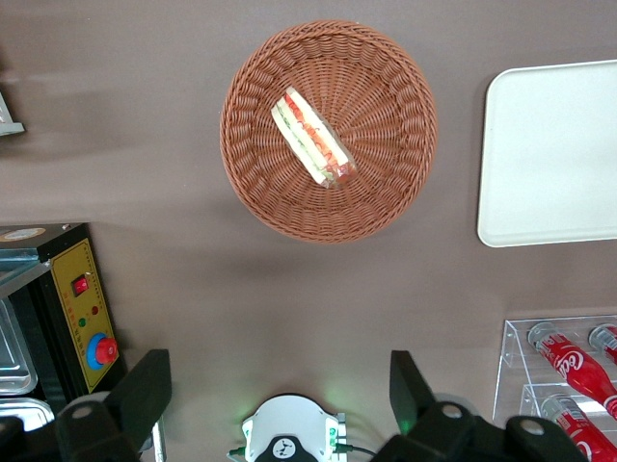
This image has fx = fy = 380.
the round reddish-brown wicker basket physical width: 28.7 cm.
